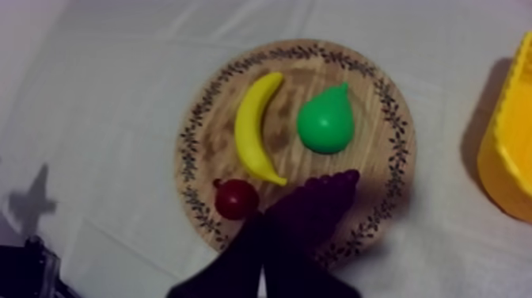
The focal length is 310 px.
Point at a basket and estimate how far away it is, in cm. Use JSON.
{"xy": [515, 150], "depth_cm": 30.7}
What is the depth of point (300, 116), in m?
0.336
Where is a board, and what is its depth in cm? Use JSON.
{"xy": [187, 150], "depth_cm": 39.7}
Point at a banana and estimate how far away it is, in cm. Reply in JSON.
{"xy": [253, 131], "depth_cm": 35.7}
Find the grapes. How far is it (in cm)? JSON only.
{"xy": [317, 202], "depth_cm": 30.2}
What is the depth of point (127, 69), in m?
0.485
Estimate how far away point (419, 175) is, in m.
0.331
